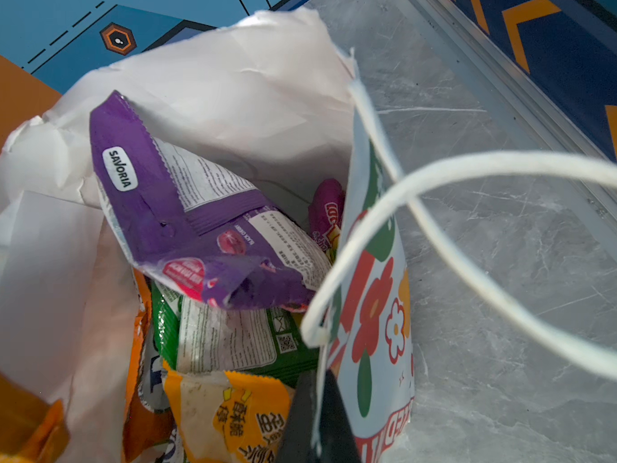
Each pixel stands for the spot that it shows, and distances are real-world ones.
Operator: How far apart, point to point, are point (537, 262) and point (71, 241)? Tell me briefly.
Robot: The distance of point (537, 262) from point (71, 241) is about 365 mm.
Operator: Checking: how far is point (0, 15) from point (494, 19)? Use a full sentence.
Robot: Measured point to point, point (0, 15) and point (494, 19) are 651 mm apart.
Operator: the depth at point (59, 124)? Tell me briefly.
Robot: Measured from the camera, point (59, 124) is 144 mm away.
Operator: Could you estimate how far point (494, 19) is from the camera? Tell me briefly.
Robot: The range from the camera to point (494, 19) is 382 mm.
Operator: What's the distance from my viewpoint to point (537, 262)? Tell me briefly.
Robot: Point (537, 262) is at a depth of 282 mm.
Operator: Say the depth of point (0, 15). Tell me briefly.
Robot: Point (0, 15) appears at a camera distance of 390 mm.
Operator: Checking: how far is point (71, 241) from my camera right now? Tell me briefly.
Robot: Point (71, 241) sits 169 mm from the camera.
